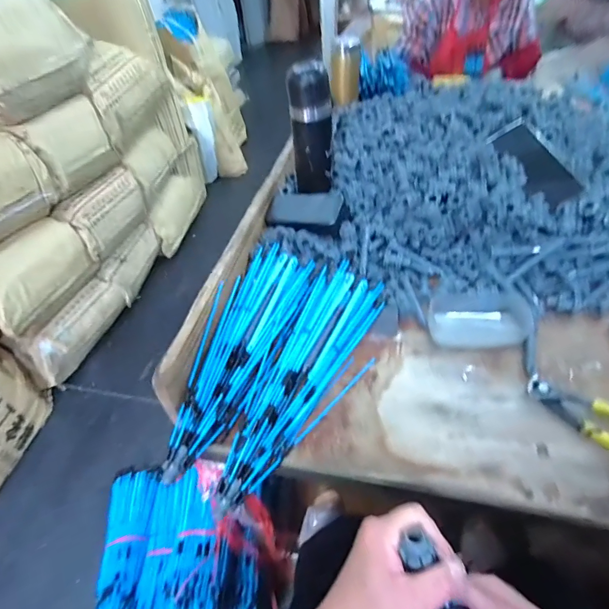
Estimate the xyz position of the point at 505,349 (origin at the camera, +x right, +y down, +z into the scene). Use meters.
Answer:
(0.254, 0.057, 0.478)

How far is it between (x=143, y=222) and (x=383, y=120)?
54.81 inches

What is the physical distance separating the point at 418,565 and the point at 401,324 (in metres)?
0.309

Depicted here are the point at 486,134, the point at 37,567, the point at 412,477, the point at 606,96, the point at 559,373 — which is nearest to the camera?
the point at 412,477

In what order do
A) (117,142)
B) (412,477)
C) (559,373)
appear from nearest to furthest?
(412,477) < (559,373) < (117,142)

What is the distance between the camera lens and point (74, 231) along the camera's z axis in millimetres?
1422

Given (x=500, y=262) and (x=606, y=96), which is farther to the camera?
(x=606, y=96)

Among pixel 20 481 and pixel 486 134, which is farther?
pixel 20 481

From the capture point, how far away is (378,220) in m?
0.603

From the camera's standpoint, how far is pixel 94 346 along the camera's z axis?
1570mm

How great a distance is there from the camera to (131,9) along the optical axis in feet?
5.355

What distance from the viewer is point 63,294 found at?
143.5 cm

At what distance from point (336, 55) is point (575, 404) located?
84.9 centimetres

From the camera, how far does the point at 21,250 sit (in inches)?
50.10

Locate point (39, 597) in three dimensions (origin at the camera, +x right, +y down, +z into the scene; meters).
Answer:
(-0.791, 0.876, 1.127)

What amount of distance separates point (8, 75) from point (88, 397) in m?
1.066

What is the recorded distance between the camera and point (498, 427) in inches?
16.12

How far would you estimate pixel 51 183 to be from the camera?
1.322 metres

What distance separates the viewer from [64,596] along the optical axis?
1.143 m

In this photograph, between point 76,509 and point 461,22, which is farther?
point 461,22

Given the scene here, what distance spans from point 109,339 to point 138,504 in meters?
0.966

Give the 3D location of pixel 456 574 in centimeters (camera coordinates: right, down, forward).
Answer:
(10.7, 19.0, 26.4)

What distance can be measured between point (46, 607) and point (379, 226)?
144.7 cm
